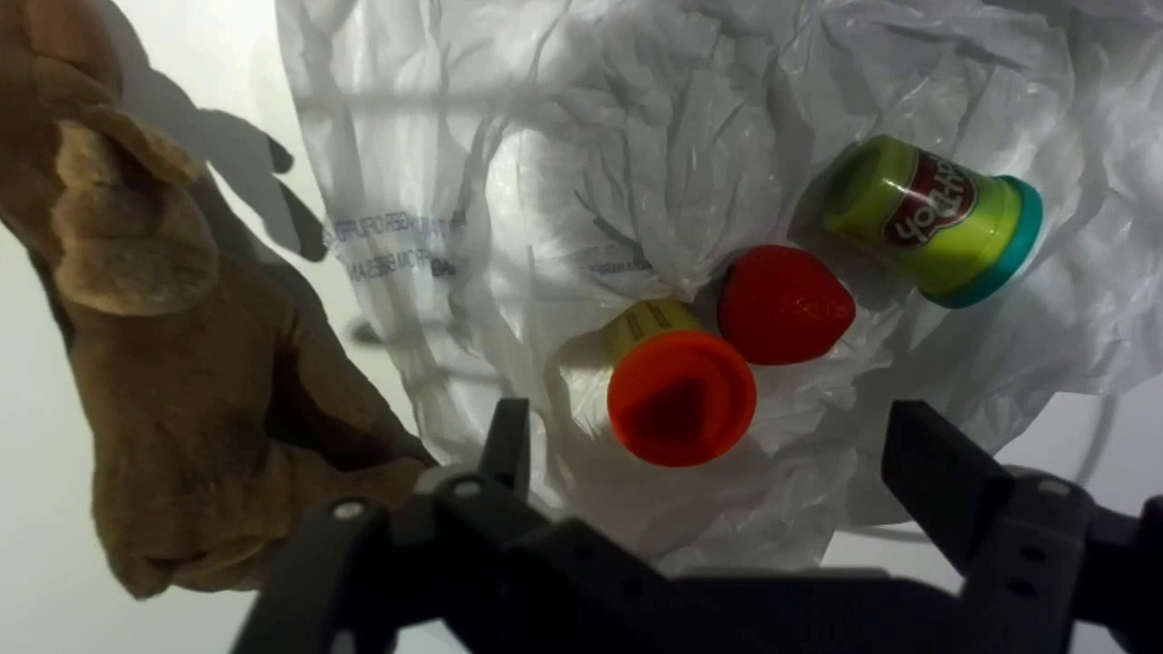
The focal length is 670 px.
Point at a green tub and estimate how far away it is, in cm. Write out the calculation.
Position in the image: (908, 208)
Endpoints: (905, 274), (954, 163)
Span in pixels = sqrt((954 - 905)^2 + (274 - 163)^2) = 121 px
True span ≈ 4.0 cm
Depth = focal length * true span / span in pixels = 670 * 4.0 / 121 = 22.1 cm
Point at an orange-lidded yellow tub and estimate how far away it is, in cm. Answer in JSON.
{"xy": [682, 399], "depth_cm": 22.9}
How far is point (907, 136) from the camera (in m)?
0.249
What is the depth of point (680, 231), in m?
0.250
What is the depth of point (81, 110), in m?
0.182
